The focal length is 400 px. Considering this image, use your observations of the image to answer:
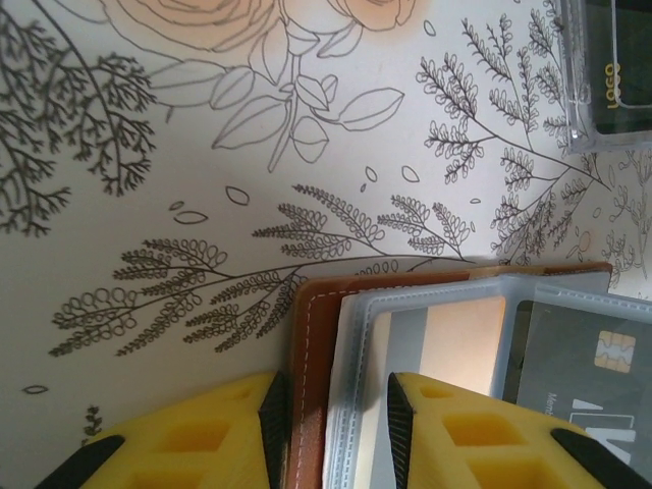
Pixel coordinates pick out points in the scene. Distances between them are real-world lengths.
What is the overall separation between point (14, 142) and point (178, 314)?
39 mm

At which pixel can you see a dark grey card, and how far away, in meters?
(586,351), 0.118 meters

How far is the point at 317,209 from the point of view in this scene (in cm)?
9.2

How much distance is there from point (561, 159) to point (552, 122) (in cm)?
1.6

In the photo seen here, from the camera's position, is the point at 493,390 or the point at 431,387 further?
the point at 493,390

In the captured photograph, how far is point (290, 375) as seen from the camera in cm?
9.2

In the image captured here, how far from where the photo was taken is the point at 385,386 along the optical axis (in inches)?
3.86

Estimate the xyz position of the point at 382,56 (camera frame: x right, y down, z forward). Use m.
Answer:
(0.013, -0.045, 0.094)

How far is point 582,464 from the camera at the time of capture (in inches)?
2.13

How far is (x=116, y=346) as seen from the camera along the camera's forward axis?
0.242 feet

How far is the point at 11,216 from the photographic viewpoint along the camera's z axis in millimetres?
62

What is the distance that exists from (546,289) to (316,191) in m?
0.084

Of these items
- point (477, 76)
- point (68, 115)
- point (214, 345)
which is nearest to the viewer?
point (68, 115)

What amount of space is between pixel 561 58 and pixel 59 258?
0.156m

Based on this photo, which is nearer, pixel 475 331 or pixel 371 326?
pixel 371 326

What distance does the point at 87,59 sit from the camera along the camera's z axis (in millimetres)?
63

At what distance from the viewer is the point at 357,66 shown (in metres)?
0.091

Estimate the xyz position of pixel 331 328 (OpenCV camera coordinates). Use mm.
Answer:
(0, 19, 91)
